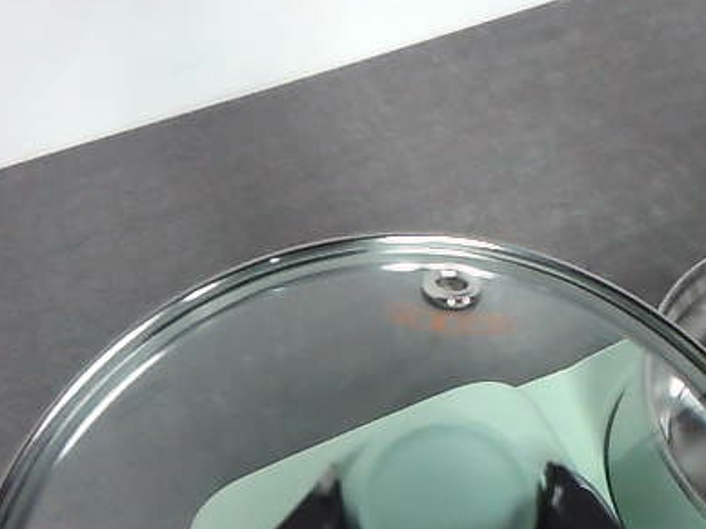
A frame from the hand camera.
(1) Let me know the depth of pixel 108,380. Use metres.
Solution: 0.170 m
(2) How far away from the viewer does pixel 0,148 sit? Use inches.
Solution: 23.0 in
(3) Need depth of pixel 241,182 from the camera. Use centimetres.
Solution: 57.4 cm
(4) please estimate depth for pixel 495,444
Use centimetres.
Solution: 11.6 cm
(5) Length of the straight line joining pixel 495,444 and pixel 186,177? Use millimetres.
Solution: 490 mm
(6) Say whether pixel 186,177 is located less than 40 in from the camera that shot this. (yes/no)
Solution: yes
